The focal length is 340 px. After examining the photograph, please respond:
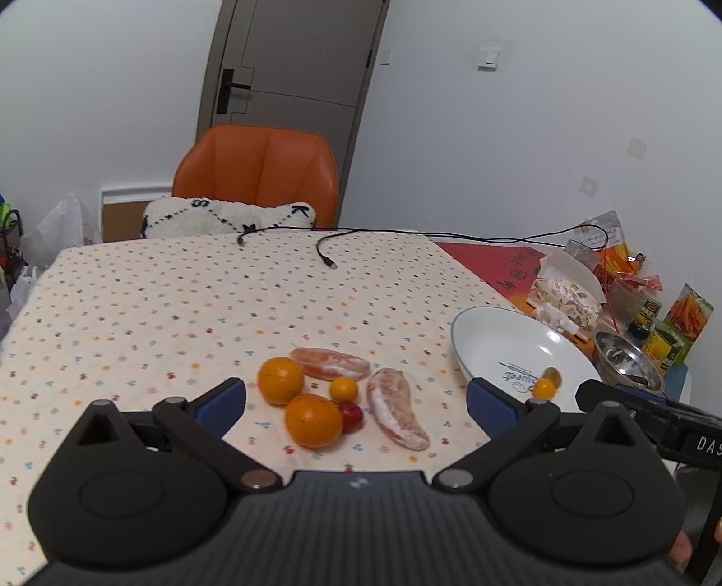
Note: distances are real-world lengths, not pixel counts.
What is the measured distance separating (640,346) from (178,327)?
0.808 meters

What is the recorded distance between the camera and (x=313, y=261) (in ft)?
1.654

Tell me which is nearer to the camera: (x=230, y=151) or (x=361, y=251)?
(x=361, y=251)

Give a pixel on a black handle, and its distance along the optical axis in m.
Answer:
(227, 92), 1.288 m

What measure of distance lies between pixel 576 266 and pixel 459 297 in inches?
8.42

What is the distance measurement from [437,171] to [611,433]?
1.356 m

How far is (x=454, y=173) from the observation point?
120.5cm

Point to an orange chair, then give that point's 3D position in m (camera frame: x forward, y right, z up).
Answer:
(256, 176), at (0.899, -0.296, 0.363)

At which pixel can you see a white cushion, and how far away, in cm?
(225, 217), 79.9 cm

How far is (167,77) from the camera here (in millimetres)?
1099

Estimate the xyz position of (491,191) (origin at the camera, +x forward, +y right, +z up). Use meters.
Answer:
(1.073, 0.465, 0.387)

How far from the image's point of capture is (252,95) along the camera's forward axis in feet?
4.467

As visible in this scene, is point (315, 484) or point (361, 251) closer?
point (315, 484)

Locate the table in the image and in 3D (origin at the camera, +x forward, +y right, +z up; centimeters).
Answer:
(158,307), at (32.7, -22.4, -0.7)

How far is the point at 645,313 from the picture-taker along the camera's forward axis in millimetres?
582

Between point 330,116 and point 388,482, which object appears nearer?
point 388,482

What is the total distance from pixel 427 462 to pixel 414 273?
0.351 m

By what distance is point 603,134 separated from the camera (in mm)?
676

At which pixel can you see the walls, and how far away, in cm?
(496,149), 101.8 cm

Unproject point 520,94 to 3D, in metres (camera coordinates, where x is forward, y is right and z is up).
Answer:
(0.881, 0.548, 0.699)

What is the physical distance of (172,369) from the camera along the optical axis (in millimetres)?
261

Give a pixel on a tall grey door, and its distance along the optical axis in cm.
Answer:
[293,90], 144.4 cm

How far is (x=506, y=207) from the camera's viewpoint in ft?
3.365
